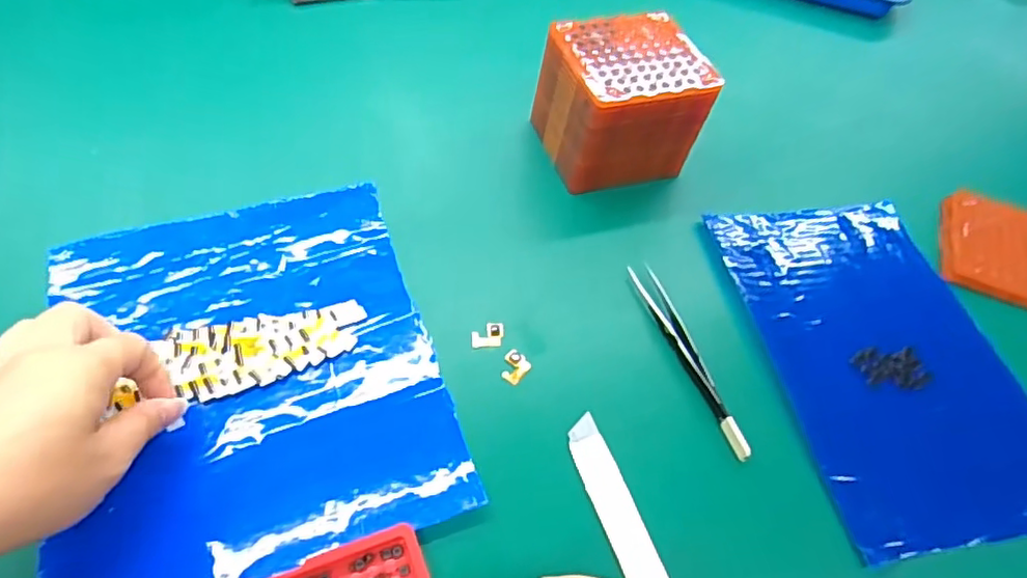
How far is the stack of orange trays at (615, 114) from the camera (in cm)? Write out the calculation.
Edges: (535, 88), (722, 88)
Physical size across the view: about 12.8 cm
Size in the image = 722 - 535 = 187 px
Focal length: about 630 px
Distance from the camera = focal length * physical size / size in the image = 630 * 12.8 / 187 = 43.1 cm
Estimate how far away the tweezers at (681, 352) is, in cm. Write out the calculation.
Edges: (630, 266), (747, 460)
Physical size across the view: about 13.0 cm
Size in the image = sqrt((747 - 630)^2 + (460 - 266)^2) = 227 px
Distance from the camera = focal length * physical size / size in the image = 630 * 13.0 / 227 = 36.1 cm
